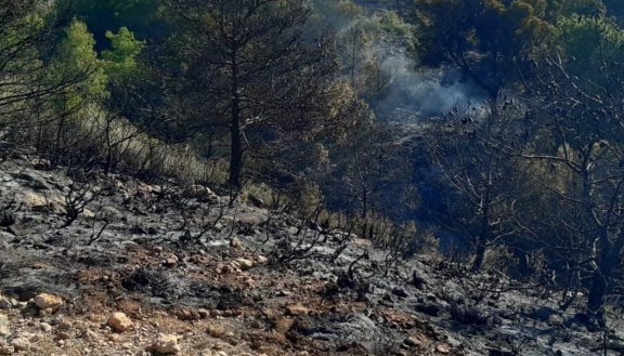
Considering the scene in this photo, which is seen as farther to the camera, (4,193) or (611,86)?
(611,86)

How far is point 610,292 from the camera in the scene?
1307 cm

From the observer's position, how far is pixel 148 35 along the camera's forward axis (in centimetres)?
2938

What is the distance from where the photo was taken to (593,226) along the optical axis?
13.3 m

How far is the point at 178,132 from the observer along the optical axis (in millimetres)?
17125

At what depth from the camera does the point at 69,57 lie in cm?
1797

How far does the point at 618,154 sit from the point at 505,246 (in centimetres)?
320

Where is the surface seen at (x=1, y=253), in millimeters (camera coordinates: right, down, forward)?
(-3425, 834, 7309)

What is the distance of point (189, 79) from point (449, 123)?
12.0 metres

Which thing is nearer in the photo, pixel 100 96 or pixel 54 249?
pixel 54 249

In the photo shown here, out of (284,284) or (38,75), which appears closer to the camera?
(284,284)

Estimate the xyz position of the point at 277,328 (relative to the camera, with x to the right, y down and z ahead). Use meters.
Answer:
(-0.33, 1.46, 6.53)

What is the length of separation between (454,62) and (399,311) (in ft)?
85.7

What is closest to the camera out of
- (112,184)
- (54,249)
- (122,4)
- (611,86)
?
(54,249)

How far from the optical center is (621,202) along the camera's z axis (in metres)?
13.8

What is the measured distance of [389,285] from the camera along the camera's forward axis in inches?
351

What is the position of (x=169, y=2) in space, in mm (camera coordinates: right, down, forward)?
(-3753, -4623, 17397)

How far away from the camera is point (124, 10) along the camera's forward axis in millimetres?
29450

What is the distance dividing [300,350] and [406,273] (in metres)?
4.19

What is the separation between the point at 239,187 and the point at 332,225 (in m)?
3.07

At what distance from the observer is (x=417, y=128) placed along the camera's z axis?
3022cm

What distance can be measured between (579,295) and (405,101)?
72.2 ft

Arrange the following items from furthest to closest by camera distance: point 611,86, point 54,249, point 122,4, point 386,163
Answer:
point 122,4 → point 386,163 → point 611,86 → point 54,249
